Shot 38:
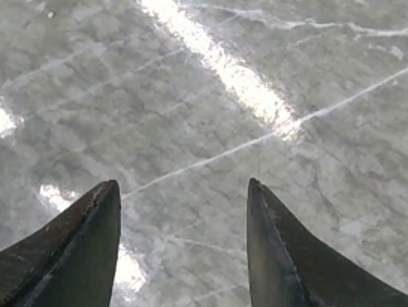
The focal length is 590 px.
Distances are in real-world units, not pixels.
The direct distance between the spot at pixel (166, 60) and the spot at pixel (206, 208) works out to ten centimetres.
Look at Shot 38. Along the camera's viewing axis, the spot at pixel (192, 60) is thirty-seven centimetres out.
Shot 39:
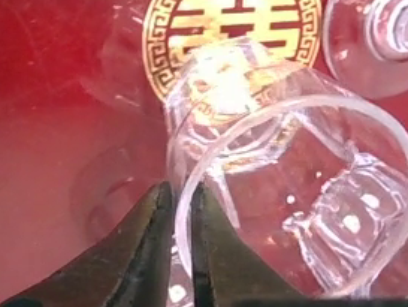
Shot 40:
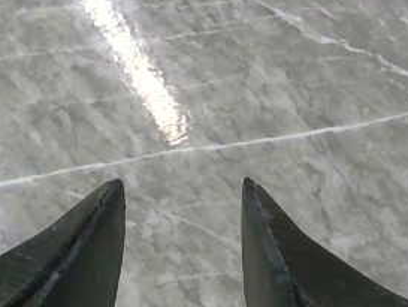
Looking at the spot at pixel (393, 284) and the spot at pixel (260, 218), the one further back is the spot at pixel (393, 284).
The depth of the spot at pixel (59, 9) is thirty-seven centimetres.
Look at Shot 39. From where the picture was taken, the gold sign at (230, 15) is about twenty-one centimetres away.
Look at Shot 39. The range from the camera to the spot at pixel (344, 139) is twenty centimetres.
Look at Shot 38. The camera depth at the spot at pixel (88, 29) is thirty-nine centimetres.
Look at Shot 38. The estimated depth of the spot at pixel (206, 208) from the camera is thirty-six centimetres.
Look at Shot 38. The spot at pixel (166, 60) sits thirty-eight centimetres from the camera.
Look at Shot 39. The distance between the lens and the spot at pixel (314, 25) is twenty-two centimetres.
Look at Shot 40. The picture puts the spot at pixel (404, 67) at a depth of thirty-eight centimetres.
